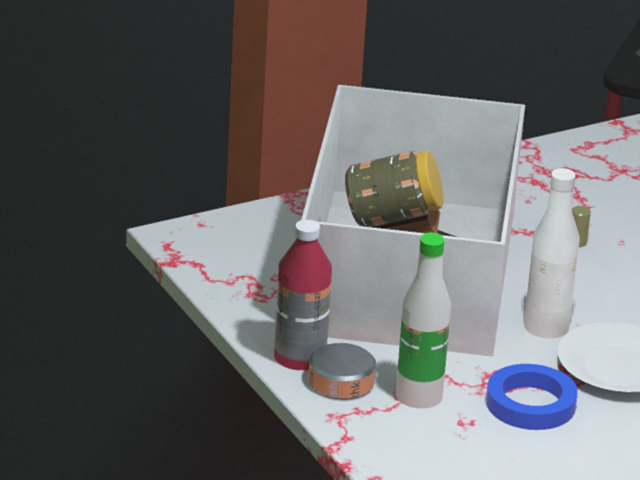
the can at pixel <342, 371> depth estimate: 3.5 meters
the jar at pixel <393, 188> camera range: 3.6 meters
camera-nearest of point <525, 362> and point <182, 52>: Point <525, 362>
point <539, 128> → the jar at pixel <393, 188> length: 2.6 meters
